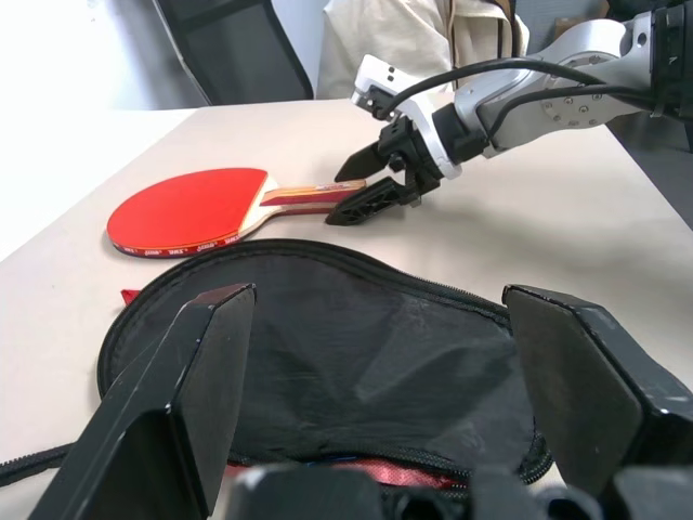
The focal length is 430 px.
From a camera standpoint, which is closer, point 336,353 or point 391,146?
point 336,353

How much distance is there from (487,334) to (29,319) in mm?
330

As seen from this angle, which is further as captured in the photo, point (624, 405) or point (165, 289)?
point (165, 289)

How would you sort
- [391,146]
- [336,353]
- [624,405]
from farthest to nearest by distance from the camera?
[391,146] → [336,353] → [624,405]

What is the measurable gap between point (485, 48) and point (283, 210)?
0.621 meters

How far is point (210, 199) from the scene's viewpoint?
0.437 metres

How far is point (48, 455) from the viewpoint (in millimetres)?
219

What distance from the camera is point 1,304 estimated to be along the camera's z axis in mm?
339

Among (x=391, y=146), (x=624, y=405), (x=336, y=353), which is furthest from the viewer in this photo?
(x=391, y=146)

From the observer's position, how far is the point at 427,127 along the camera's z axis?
33.3 cm

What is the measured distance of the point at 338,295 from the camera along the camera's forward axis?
29.0cm

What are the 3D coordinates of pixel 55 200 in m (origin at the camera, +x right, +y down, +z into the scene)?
(-0.340, -0.071, 0.493)

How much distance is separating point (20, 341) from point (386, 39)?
2.452ft

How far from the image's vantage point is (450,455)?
192mm

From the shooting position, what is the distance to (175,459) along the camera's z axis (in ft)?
0.203

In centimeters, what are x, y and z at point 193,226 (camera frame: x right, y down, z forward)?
(-14.2, -3.2, 39.4)

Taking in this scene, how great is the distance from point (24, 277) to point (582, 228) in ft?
1.551

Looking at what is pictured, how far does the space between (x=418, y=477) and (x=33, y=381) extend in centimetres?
24.6

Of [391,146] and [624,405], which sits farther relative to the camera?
[391,146]

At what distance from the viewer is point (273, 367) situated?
0.246m

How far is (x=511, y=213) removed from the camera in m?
0.367

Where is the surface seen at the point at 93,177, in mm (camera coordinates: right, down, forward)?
(-325, -108, 543)

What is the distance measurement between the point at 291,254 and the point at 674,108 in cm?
26.7
